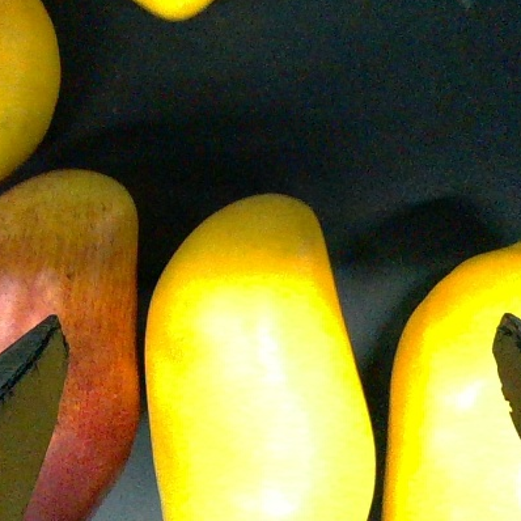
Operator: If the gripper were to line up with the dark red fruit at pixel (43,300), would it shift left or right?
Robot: left
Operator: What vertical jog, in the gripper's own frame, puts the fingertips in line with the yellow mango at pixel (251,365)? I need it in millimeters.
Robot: 30mm down
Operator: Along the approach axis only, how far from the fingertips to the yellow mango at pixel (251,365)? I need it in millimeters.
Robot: approx. 19mm
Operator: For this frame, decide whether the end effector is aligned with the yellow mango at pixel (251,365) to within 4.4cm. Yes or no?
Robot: yes
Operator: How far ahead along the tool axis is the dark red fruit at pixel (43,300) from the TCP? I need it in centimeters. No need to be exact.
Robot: approx. 3cm
